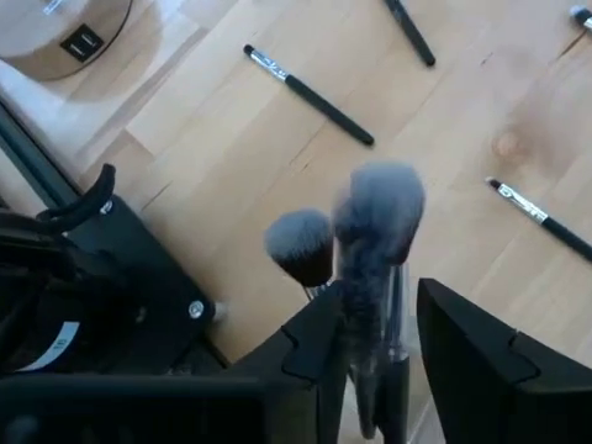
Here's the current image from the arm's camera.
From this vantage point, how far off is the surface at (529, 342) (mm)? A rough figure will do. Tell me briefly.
About 65 mm.
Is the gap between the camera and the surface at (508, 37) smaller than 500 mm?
yep
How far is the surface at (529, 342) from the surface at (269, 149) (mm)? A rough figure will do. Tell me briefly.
Around 232 mm, point to point.
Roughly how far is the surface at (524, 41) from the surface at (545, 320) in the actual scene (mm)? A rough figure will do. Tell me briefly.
Roughly 172 mm in a straight line.
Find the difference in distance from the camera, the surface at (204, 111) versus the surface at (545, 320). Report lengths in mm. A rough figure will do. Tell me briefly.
120 mm.
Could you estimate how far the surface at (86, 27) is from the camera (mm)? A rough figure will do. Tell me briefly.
Looks like 351 mm.
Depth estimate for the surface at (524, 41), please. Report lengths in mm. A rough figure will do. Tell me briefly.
It's about 238 mm away.
